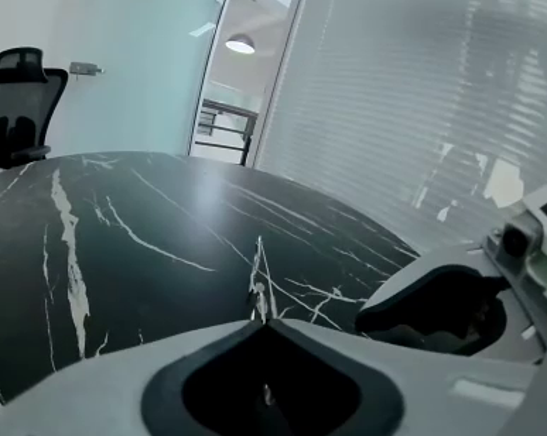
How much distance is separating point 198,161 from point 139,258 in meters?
0.44

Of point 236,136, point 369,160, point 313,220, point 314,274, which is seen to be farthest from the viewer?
point 236,136

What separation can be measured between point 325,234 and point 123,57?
1648mm

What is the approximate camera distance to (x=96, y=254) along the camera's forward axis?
6.39 inches

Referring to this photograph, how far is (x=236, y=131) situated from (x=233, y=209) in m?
2.02

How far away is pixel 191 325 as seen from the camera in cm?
13.8

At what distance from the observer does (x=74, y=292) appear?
0.394ft

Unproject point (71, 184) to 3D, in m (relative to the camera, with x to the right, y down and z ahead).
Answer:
(-0.316, -0.054, 0.256)

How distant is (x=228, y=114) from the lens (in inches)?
83.59

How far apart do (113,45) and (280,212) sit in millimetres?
1592

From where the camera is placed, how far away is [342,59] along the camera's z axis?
1.958ft

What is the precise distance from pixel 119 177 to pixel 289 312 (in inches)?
14.21

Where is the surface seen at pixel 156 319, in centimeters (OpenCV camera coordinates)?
(-8.3, 7.3, 13.2)

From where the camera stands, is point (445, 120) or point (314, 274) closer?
point (314, 274)

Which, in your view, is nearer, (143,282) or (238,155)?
(143,282)

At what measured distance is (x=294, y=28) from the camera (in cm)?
71.2

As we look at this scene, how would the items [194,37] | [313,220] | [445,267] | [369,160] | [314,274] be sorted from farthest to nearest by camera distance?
1. [194,37]
2. [369,160]
3. [313,220]
4. [314,274]
5. [445,267]

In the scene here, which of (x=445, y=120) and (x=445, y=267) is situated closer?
(x=445, y=267)

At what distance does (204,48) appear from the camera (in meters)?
1.31

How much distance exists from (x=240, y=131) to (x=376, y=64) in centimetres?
181.3

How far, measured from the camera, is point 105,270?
5.96 inches

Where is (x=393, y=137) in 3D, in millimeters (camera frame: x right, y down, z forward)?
(327, -219, 522)

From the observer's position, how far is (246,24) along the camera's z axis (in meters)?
2.35
